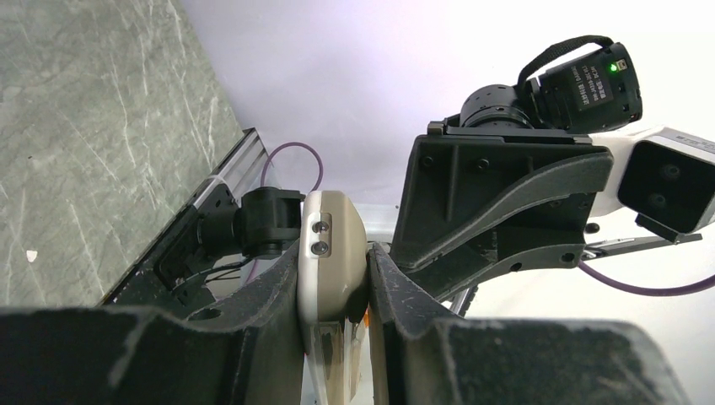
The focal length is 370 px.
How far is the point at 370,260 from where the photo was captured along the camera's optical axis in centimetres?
12.2

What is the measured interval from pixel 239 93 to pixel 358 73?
0.751ft

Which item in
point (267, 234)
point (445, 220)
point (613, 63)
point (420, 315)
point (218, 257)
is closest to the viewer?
point (420, 315)

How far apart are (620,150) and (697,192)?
0.129 feet

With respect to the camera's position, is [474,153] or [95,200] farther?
[95,200]

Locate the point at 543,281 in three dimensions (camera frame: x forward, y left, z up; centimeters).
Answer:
(103.4, -53.4, -21.9)

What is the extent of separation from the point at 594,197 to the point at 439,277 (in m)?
0.097

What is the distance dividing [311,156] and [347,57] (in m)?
0.212

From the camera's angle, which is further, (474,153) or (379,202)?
(379,202)

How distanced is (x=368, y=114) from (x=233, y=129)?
0.822 ft

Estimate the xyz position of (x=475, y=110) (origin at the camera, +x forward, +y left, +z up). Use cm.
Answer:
(26.7, -8.8, 7.0)

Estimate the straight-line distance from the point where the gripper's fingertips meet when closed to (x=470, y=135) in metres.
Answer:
0.107

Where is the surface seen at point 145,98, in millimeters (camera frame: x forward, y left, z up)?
(459, 269, 136)

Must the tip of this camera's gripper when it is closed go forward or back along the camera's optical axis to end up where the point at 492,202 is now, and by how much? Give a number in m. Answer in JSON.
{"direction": "forward", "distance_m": 0.026}

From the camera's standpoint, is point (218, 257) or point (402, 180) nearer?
point (218, 257)

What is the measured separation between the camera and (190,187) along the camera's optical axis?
0.509 metres

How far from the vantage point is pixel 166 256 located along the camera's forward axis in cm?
43.1

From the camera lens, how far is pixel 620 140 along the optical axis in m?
0.198

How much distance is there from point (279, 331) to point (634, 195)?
0.215 metres

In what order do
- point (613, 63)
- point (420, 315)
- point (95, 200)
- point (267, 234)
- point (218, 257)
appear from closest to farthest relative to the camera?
point (420, 315) < point (613, 63) < point (95, 200) < point (267, 234) < point (218, 257)

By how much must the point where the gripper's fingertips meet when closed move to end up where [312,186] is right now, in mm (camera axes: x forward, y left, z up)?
(647, 90, 57)

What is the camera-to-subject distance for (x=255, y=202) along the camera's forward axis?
45.4cm

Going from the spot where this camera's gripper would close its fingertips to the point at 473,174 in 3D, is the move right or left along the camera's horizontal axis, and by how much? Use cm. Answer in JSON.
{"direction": "right", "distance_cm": 7.0}

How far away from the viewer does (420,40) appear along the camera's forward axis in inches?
24.03

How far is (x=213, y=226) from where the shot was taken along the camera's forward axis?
48.3 cm

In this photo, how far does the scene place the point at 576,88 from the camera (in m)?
0.241

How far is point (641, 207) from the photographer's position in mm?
202
